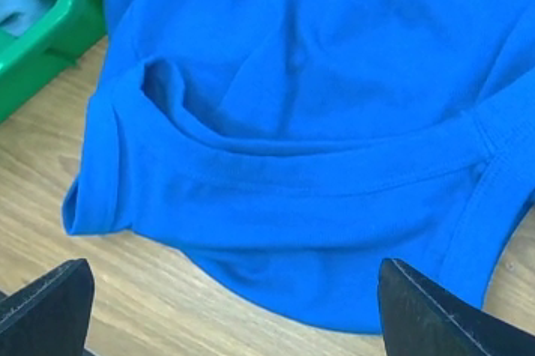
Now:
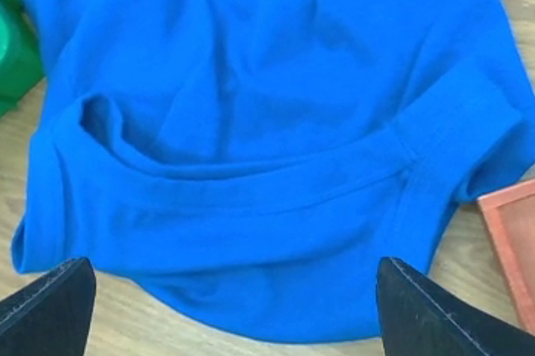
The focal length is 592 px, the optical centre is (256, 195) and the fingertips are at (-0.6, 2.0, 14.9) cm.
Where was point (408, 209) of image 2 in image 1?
[478, 205]
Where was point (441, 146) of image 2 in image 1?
[523, 142]
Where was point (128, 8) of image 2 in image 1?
out of view
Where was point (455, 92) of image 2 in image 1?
out of view
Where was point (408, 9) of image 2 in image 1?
out of view
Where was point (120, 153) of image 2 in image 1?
[180, 122]
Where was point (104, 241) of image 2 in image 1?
[156, 209]
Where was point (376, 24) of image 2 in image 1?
[463, 4]
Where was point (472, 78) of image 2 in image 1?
out of view
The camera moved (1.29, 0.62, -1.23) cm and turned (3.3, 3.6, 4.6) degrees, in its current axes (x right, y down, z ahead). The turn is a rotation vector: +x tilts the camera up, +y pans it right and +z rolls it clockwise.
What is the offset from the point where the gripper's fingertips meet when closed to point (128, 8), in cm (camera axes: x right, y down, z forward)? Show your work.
Same point in image 1: out of view, so can't triangulate
Depth ≈ 36.8 cm
Right of the camera = (x − centre x) × depth / focal length = (128 − 256) × 36.8 / 592 = -8.0 cm
Down from the camera = (y − centre y) × depth / focal length = (8 − 195) × 36.8 / 592 = -11.6 cm
From the fingertips = (right, down, depth) − fingertips = (-8.0, -11.6, 36.8) − (-0.6, 2.0, 14.9) = (-7.4, -13.6, 21.9) cm
Between the fingers? no
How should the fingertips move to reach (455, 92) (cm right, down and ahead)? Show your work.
Same point in image 1: out of view, so can't triangulate
Depth ≈ 28.3 cm
Right of the camera = (x − centre x) × depth / focal length = (455 − 256) × 28.3 / 592 = 9.5 cm
Down from the camera = (y − centre y) × depth / focal length = (92 − 195) × 28.3 / 592 = -4.9 cm
From the fingertips = (right, down, depth) − fingertips = (9.5, -4.9, 28.3) − (-0.6, 2.0, 14.9) = (10.1, -6.9, 13.4) cm
Between the fingers? no
